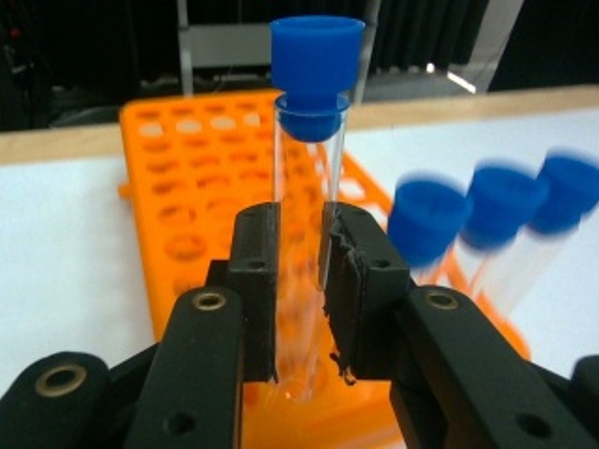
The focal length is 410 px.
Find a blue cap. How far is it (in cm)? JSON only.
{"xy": [506, 193], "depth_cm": 9.3}
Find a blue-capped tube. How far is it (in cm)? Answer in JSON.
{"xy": [315, 51], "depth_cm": 6.0}
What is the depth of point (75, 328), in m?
0.195
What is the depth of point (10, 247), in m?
0.235
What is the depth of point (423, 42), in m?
2.220
